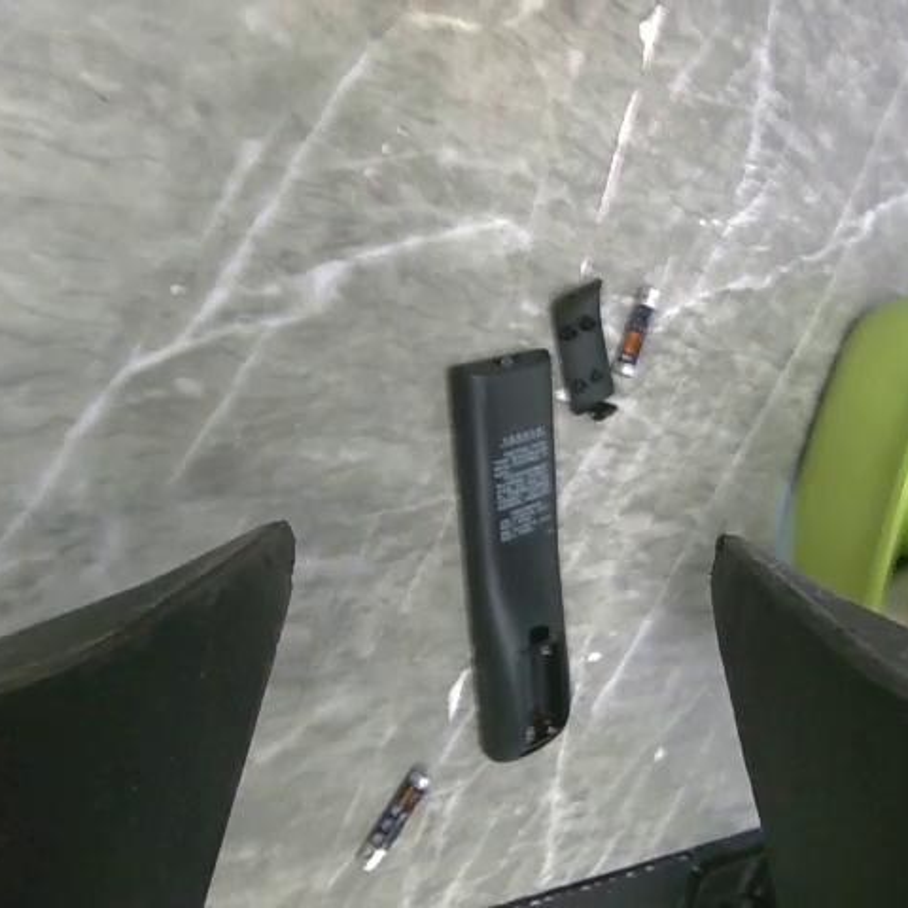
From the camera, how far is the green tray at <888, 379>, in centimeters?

44.0 cm.

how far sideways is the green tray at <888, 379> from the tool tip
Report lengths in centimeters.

Right 21.6 cm.

